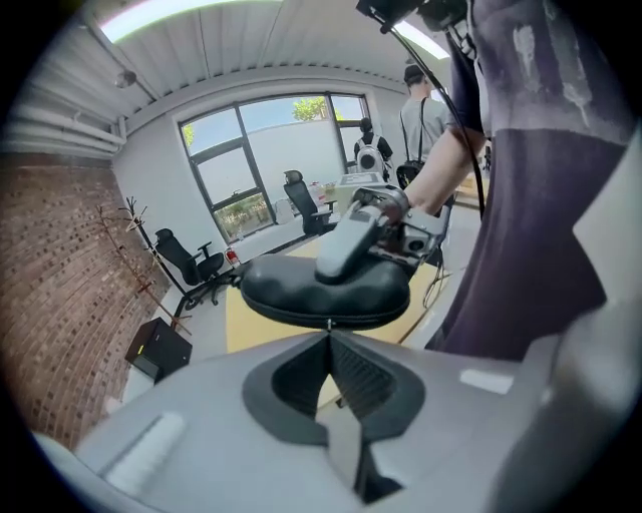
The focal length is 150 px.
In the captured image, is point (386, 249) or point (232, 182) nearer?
point (386, 249)

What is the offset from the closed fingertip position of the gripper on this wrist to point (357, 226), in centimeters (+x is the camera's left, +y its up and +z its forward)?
(-2.0, 7.8, 1.6)

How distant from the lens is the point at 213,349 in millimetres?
1107

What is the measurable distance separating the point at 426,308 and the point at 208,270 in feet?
7.121

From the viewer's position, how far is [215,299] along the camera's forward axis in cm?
175.3

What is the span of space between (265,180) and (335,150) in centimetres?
141.1

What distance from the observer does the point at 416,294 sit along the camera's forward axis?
359mm

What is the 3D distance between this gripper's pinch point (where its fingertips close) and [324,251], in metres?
0.057

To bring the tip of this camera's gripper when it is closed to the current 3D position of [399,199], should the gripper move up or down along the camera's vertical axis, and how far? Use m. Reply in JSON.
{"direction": "up", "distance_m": 0.112}

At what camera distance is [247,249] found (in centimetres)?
226.5

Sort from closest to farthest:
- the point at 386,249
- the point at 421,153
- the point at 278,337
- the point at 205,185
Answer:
the point at 386,249
the point at 278,337
the point at 421,153
the point at 205,185

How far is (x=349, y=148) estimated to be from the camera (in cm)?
257.6

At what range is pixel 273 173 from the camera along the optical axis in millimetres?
2181

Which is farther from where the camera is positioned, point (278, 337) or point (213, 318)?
point (213, 318)

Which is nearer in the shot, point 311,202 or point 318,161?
point 311,202

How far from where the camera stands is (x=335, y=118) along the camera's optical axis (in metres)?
2.217

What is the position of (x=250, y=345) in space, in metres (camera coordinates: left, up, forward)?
(0.197, -0.237, 0.340)

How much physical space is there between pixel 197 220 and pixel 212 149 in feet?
3.521

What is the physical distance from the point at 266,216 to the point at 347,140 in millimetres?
2119

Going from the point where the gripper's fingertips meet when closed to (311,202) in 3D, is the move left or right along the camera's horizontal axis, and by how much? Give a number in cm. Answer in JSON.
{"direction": "left", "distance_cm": 17.8}

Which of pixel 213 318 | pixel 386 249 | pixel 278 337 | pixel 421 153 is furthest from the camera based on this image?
pixel 213 318

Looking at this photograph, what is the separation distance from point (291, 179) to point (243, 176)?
1.018 metres

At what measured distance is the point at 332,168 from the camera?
2587mm

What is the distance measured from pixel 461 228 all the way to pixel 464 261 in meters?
0.808

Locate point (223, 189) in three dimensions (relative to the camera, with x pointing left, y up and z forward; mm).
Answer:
(1548, 999, 1940)

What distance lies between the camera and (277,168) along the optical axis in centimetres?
218.1

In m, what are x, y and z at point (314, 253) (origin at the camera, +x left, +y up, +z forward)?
(0.048, 0.006, 0.675)
